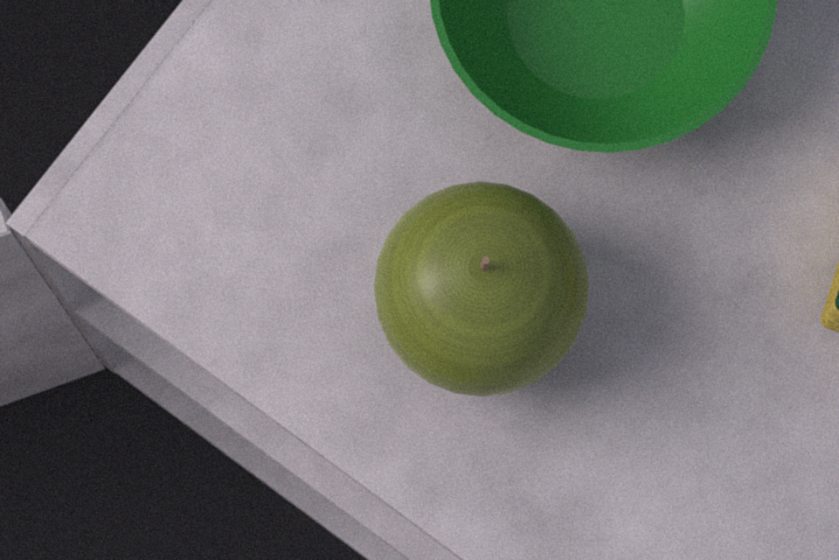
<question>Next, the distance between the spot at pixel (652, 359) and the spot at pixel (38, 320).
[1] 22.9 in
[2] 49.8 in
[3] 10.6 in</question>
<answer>[3] 10.6 in</answer>
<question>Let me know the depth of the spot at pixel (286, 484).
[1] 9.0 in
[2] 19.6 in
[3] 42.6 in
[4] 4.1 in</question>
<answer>[3] 42.6 in</answer>
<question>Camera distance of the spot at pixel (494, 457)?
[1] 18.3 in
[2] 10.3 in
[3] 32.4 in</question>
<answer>[3] 32.4 in</answer>
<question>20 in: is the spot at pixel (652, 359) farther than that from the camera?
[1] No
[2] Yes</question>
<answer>[2] Yes</answer>
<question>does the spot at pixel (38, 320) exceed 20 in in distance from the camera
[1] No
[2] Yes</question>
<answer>[2] Yes</answer>
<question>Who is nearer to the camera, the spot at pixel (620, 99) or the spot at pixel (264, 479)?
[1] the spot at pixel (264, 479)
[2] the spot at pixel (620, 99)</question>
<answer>[2] the spot at pixel (620, 99)</answer>
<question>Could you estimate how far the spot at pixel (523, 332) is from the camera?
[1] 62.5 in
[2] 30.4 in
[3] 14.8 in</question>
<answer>[2] 30.4 in</answer>
